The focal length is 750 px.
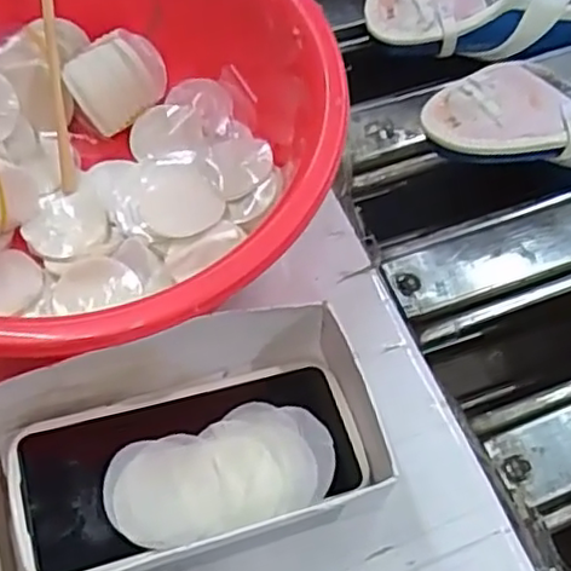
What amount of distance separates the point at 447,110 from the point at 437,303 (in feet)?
0.427

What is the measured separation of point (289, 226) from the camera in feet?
1.138

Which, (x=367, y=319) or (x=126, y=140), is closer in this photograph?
(x=367, y=319)

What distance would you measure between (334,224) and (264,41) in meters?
0.116

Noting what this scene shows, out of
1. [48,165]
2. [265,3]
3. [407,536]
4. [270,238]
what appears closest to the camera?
[270,238]

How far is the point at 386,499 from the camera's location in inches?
15.19

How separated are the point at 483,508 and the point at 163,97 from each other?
1.065 ft

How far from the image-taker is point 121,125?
48.3cm

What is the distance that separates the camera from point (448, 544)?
0.377 metres

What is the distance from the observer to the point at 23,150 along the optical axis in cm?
47.1

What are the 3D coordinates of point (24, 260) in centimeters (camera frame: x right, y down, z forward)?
(-15.3, -1.4, 44.7)

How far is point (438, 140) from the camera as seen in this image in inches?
19.55

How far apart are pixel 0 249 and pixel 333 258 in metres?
0.197

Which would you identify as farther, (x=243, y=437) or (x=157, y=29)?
(x=157, y=29)

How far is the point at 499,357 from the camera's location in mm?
759

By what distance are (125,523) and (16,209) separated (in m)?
0.200

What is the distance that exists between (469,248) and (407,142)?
0.329 feet

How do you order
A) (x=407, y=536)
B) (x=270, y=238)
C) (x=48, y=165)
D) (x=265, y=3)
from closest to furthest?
(x=270, y=238)
(x=407, y=536)
(x=265, y=3)
(x=48, y=165)

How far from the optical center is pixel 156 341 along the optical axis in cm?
37.9

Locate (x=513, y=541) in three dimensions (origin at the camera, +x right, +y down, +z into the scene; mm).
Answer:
(117, 131, 379)

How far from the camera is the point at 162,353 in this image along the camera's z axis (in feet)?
1.281

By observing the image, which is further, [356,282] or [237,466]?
[356,282]

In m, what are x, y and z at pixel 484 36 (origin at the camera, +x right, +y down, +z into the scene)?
(0.149, -0.186, 0.563)
